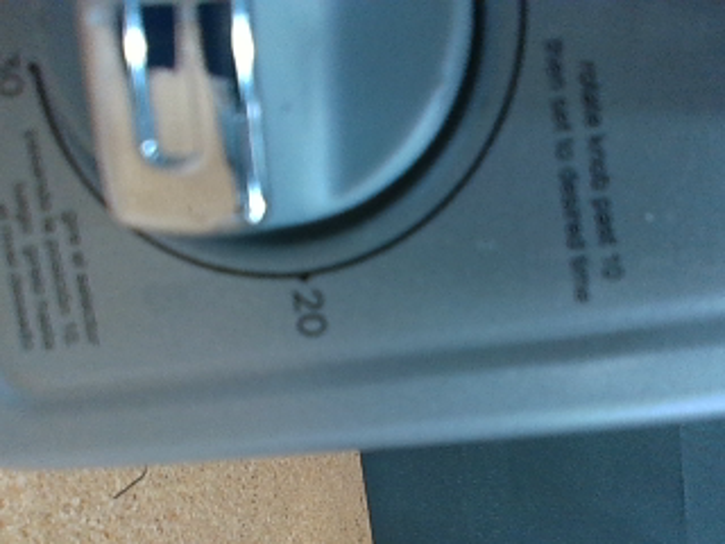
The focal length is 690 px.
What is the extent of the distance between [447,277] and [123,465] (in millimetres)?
37

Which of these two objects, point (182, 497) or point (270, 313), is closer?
point (270, 313)

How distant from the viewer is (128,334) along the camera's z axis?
0.064 meters

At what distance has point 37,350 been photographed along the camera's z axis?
66 mm

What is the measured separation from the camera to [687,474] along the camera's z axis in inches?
15.83

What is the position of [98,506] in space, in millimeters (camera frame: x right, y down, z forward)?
(-80, 69, 204)

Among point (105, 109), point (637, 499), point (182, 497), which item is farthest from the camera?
point (637, 499)

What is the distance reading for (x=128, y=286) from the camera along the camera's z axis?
2.51 inches

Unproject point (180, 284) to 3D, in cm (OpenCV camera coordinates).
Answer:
(-1.8, 0.1, 6.3)

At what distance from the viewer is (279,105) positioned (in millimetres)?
47

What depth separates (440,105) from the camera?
0.184 ft

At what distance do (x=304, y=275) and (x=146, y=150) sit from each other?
0.074 feet

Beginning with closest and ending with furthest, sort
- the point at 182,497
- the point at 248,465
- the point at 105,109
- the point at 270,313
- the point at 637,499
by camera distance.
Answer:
the point at 105,109, the point at 270,313, the point at 182,497, the point at 248,465, the point at 637,499

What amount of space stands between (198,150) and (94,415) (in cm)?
3.6

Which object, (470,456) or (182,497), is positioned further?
(470,456)

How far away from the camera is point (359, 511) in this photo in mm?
442

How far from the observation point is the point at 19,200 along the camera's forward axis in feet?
0.212

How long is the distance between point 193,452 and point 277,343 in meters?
0.014

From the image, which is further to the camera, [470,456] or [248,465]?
[470,456]

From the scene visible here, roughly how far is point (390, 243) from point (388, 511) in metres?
0.429

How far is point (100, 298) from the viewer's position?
0.211 ft

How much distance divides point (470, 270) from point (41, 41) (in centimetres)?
4.3

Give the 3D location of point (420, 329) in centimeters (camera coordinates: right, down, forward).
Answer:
(0.4, 0.5, 6.0)
